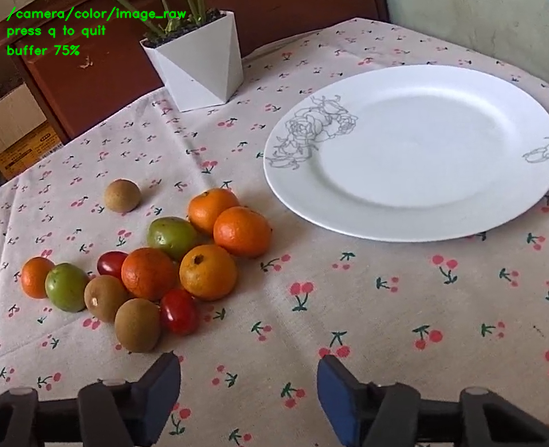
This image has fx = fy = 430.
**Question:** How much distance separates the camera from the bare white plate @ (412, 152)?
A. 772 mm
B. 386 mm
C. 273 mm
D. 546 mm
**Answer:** C.

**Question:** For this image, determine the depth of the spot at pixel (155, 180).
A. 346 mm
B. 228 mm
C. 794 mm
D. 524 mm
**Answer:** A.

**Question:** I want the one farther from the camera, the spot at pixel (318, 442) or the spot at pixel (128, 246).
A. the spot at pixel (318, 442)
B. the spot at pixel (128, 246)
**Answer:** B.

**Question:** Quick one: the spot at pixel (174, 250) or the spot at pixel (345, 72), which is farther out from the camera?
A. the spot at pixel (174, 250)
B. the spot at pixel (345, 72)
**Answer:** B.

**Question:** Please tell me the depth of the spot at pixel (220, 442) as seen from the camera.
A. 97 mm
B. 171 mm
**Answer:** B.

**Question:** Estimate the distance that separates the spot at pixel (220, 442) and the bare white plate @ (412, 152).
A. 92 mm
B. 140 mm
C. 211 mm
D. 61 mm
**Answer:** C.

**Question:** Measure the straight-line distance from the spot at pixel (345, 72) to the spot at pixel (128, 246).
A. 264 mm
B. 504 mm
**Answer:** A.

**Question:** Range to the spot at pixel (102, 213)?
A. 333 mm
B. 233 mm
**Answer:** A.

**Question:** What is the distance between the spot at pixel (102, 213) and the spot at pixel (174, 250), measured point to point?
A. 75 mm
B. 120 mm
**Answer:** B.

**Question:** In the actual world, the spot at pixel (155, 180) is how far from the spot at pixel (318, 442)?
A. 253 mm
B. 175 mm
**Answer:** A.

